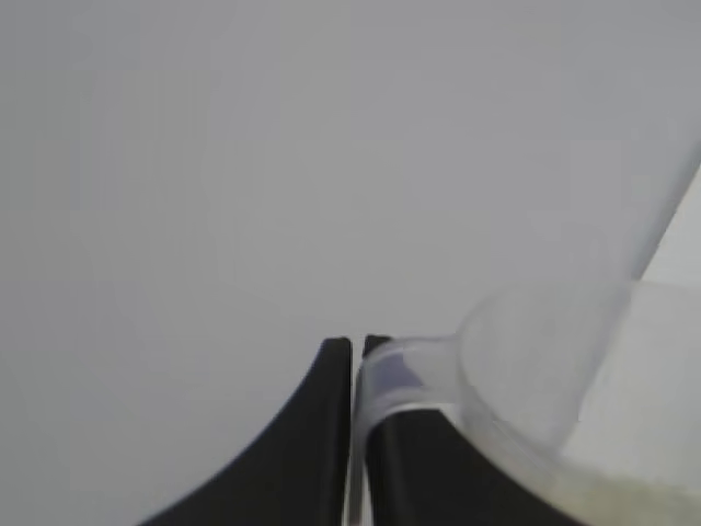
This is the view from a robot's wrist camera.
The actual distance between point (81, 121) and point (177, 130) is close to 0.076 metres.
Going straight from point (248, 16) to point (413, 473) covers 0.478 metres.
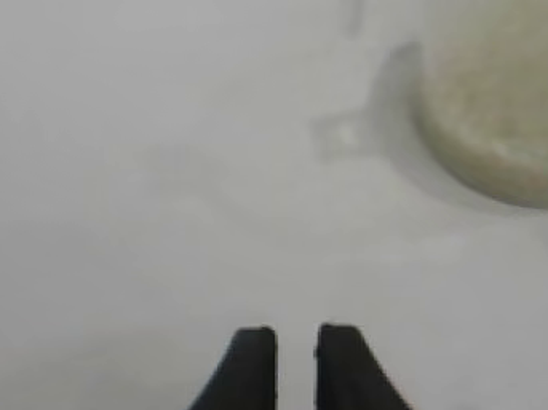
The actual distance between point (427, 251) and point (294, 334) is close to 0.039 metres.
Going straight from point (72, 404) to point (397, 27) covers 0.143 metres.
